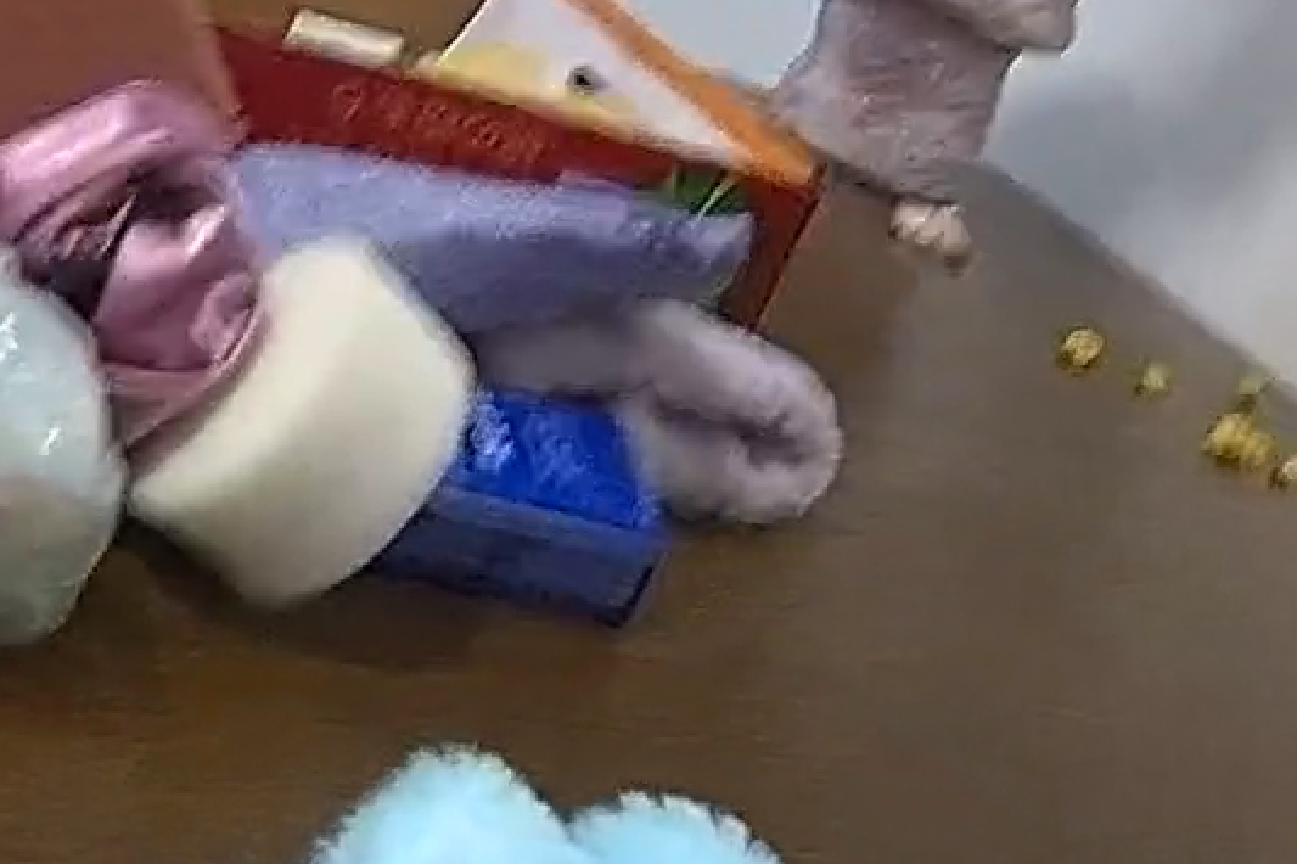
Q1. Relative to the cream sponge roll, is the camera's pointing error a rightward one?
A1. Yes

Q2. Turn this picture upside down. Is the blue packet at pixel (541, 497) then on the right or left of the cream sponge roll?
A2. Left

